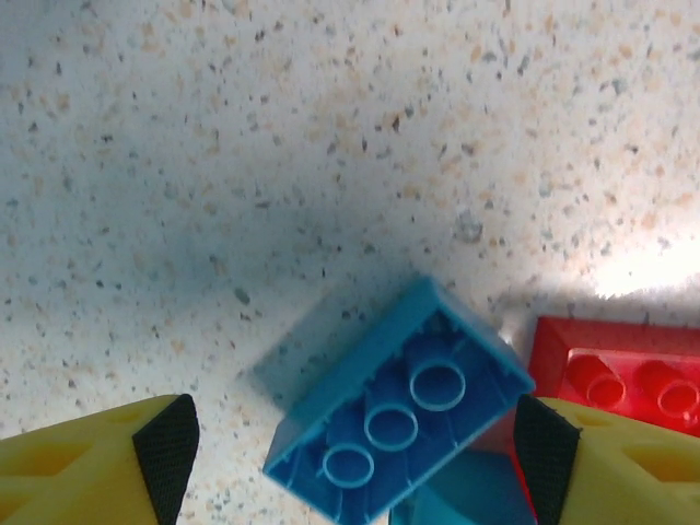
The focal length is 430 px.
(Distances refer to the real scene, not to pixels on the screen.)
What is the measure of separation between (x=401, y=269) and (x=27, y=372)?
120mm

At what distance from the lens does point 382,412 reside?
10.6 centimetres

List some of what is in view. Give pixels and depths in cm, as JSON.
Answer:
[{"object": "upside-down light blue brick", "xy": [399, 410], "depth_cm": 10.5}, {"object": "red brick", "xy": [618, 372], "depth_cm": 9.9}]

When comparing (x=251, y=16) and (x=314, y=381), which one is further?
(x=314, y=381)

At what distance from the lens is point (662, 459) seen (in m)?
0.069

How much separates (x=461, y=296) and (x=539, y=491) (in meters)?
0.049

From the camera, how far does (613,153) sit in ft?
0.336

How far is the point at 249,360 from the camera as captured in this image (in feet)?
0.410

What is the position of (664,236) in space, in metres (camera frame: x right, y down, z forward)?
(0.080, -0.006, 0.107)

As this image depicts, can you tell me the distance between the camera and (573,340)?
10.2cm

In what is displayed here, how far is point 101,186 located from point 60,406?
7.4 cm

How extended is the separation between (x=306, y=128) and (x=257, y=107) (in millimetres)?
13

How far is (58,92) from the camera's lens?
106 mm

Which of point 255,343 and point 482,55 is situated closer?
point 482,55

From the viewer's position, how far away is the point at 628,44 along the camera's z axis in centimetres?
9.5

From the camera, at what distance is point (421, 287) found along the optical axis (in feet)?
0.366

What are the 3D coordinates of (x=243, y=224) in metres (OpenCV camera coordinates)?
(-0.028, -0.010, 0.113)
